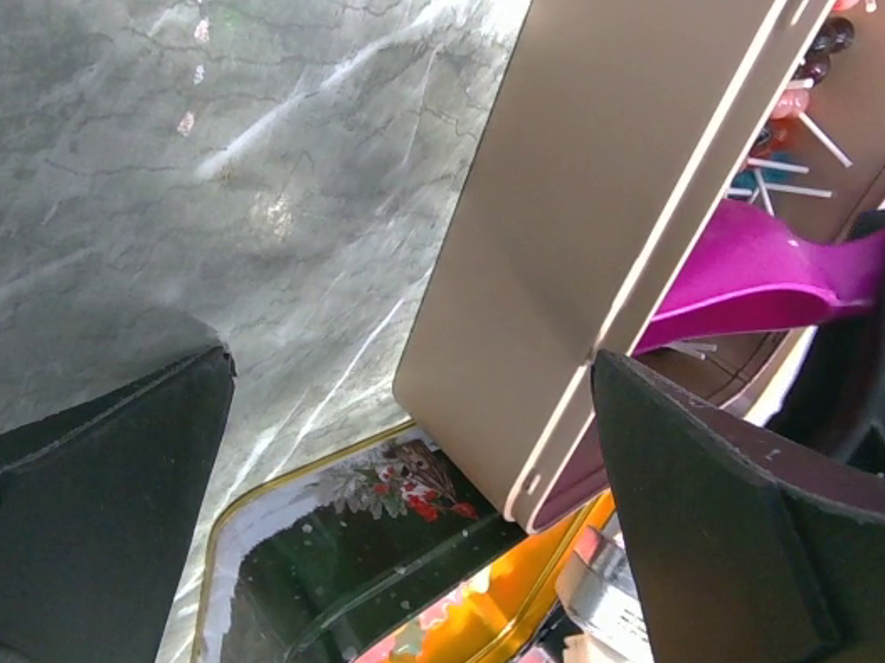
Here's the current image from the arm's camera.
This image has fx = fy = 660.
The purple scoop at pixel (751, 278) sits 106 millimeters from the gripper's fingertips.
